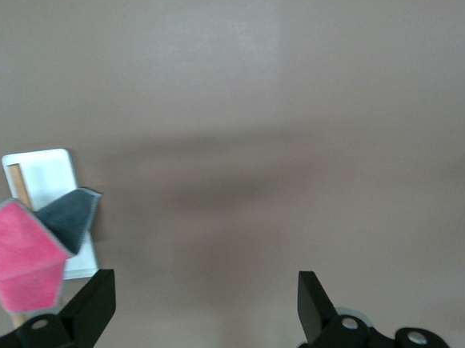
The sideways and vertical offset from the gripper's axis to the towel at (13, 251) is 27.0 cm to the left and 7.8 cm down.
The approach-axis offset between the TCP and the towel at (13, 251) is 23.0 cm.
